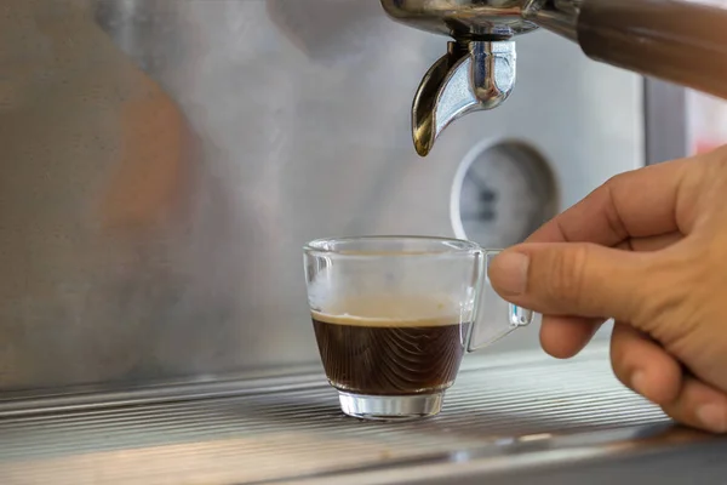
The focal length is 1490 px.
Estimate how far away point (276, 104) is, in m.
0.583
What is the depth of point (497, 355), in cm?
62.5
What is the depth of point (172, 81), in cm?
56.5
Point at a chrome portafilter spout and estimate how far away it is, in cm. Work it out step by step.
Position in the image: (462, 86)
Endpoints: (412, 131), (514, 43)
Size in the image = sqrt((514 - 412)^2 + (131 - 43)^2) = 135 px
Real size: about 4.9 cm
Distance from the camera = focal length * real size / size in the image = 1490 * 4.9 / 135 = 54.1 cm
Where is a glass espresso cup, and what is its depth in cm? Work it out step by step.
Position in the image: (399, 319)
Endpoints: (316, 341), (530, 312)
Size in the image = sqrt((530 - 316)^2 + (341 - 312)^2) = 216 px
Real size: about 7.5 cm
Distance from the camera = focal length * real size / size in the image = 1490 * 7.5 / 216 = 51.7 cm
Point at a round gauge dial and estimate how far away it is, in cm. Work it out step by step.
Position in the image: (503, 195)
Endpoints: (459, 237), (542, 158)
Size in the image = sqrt((542 - 459)^2 + (237 - 158)^2) = 115 px
Real size: about 4.9 cm
Distance from the camera = focal length * real size / size in the image = 1490 * 4.9 / 115 = 63.5 cm
